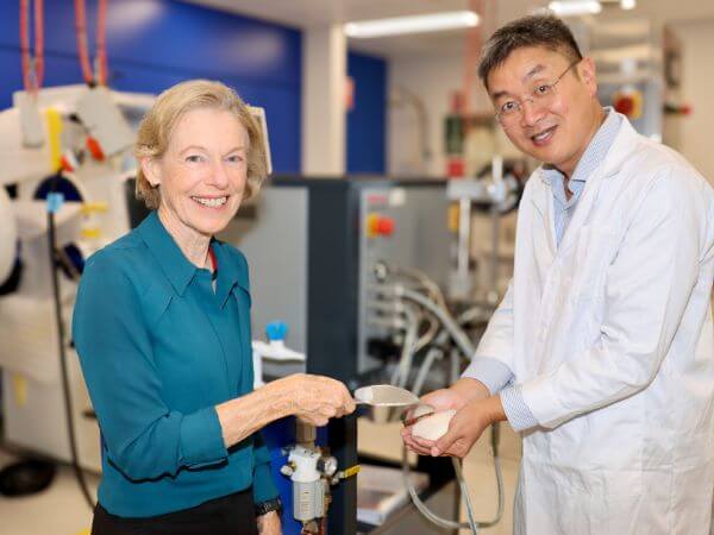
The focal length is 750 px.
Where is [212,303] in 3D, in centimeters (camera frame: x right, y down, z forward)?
(-22, 6, 116)

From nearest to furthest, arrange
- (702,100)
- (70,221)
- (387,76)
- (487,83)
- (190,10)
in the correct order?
(487,83)
(70,221)
(190,10)
(702,100)
(387,76)

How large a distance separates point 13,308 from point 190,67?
273 cm

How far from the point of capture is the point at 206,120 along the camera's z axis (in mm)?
1119

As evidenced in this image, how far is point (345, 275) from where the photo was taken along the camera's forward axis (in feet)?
6.61

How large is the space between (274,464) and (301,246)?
0.73 m

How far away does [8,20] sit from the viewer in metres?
4.13

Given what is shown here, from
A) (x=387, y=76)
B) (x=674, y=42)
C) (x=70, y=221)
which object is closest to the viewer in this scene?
(x=70, y=221)

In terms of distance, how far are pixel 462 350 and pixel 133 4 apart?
150 inches

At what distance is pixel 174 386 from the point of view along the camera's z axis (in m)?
1.09

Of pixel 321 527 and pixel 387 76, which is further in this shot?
pixel 387 76

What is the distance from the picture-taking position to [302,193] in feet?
6.47

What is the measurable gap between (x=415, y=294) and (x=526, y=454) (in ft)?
3.15

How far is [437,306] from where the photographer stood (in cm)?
237

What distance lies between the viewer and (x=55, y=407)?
3.35 m

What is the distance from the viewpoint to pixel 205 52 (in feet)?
18.5

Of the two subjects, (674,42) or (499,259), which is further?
(674,42)

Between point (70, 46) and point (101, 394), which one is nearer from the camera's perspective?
point (101, 394)

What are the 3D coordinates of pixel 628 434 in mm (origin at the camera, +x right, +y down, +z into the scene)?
(450, 277, 1244)

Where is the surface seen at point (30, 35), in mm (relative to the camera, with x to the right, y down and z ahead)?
(-1829, -1303, 4181)

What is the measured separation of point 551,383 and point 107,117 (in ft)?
6.58

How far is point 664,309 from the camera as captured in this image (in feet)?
3.78

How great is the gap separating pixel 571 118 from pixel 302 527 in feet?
2.89
